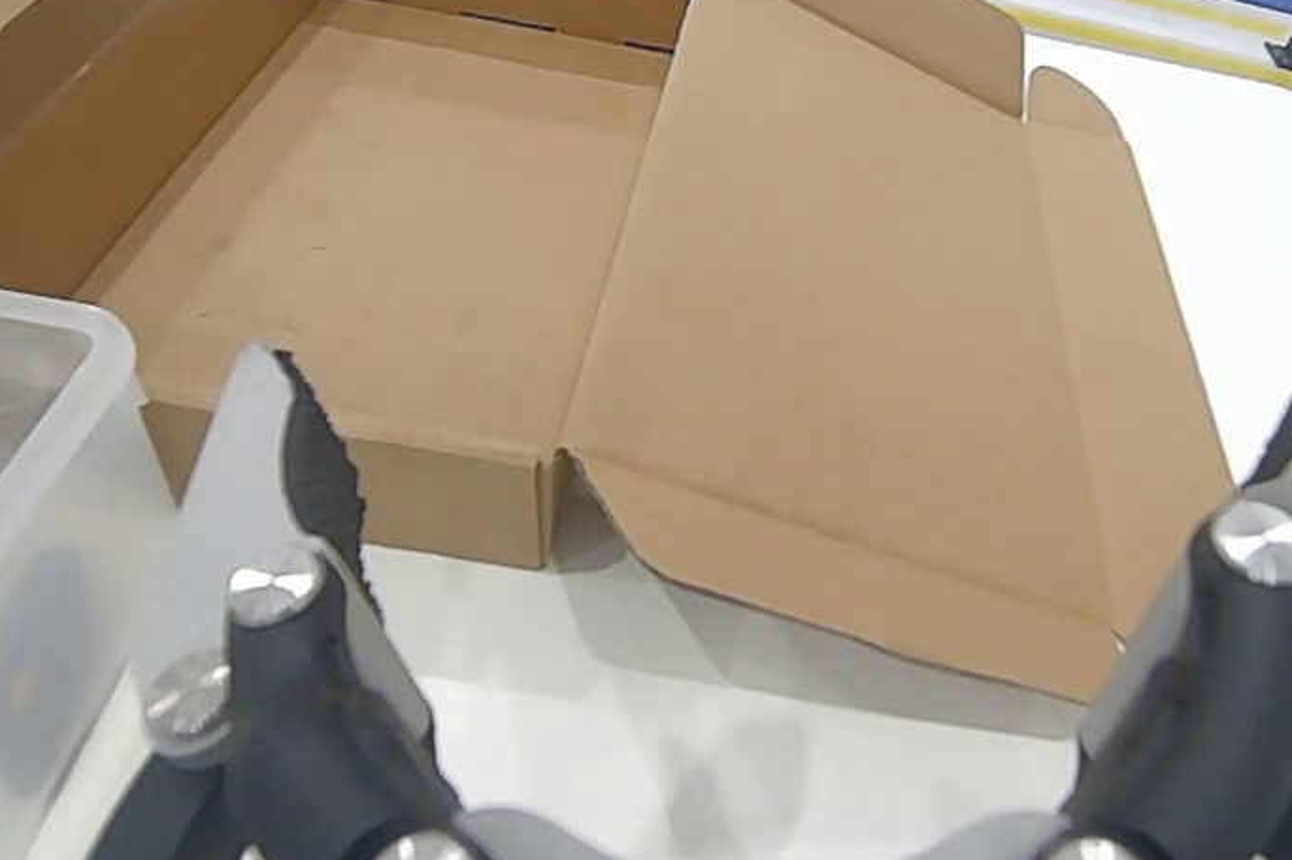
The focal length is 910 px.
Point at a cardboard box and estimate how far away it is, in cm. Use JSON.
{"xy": [842, 314], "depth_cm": 34.5}
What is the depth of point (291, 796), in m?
0.067
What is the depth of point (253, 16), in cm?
43.5
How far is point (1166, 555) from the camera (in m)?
0.339
